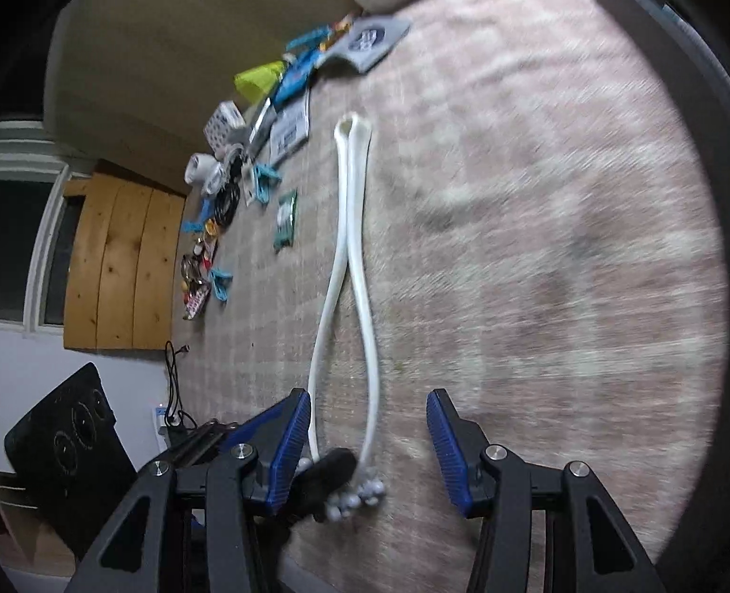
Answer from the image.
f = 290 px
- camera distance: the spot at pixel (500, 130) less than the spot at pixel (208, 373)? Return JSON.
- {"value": true}
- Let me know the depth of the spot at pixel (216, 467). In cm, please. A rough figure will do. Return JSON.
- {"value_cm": 6}
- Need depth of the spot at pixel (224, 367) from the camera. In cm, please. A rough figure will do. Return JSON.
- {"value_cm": 28}
